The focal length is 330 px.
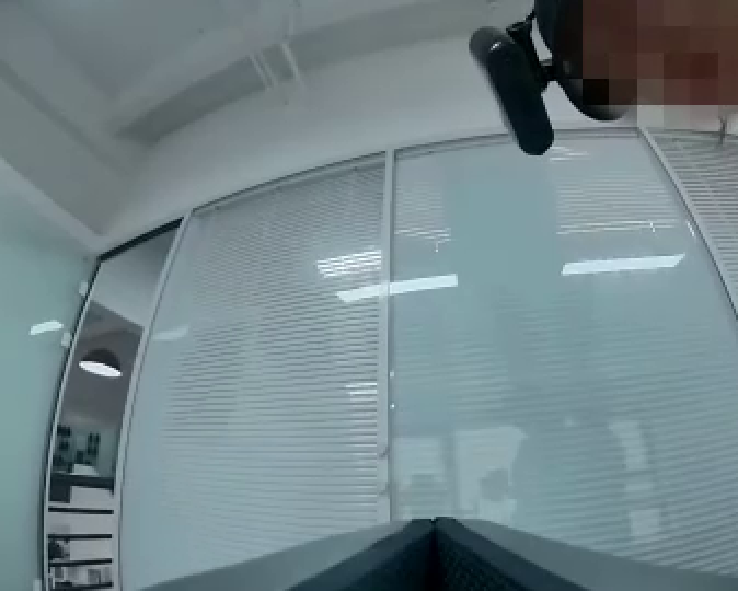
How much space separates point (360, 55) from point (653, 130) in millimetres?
1930

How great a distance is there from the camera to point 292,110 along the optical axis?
2001 millimetres

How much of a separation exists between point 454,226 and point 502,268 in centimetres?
24.4

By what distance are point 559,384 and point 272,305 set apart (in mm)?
1005

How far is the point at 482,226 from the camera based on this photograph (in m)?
1.089

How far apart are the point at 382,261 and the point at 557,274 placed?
1.895ft

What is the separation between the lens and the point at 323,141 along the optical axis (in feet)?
5.500

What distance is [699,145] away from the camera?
98.5 centimetres

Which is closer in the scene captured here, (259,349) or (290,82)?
(259,349)

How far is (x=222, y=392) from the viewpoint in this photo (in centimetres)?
112.7

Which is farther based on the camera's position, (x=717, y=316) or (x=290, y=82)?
(x=290, y=82)

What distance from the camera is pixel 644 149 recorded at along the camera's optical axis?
105.3cm

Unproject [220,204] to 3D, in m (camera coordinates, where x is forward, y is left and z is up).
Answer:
(1.737, 0.782, 0.485)

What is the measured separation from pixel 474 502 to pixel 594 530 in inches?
12.13

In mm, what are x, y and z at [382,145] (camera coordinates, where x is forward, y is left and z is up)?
(1493, -43, 685)

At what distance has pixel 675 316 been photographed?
70.5cm

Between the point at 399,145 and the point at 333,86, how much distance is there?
94.3 cm

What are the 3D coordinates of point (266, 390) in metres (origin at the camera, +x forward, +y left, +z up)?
(1.062, 0.346, -0.303)

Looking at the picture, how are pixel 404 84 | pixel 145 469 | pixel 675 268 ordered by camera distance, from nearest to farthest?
pixel 675 268 → pixel 145 469 → pixel 404 84

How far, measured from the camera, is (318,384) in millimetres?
1000

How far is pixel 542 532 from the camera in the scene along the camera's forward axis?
57.2 cm

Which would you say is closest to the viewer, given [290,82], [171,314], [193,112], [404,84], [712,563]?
[712,563]

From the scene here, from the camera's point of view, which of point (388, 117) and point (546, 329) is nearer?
point (546, 329)
